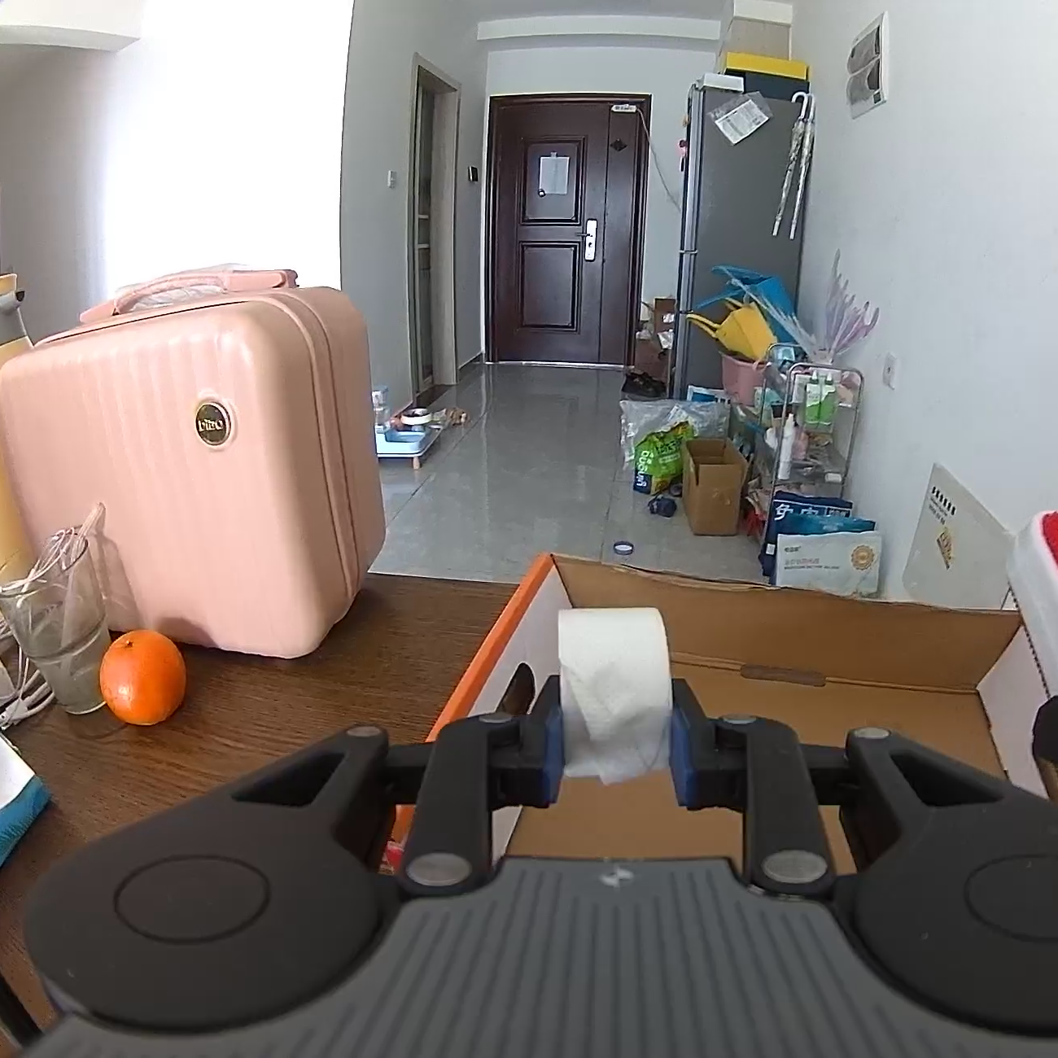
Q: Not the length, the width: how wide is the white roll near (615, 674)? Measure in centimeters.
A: 2.4 cm
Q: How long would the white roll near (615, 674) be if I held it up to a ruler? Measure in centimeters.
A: 4.1 cm
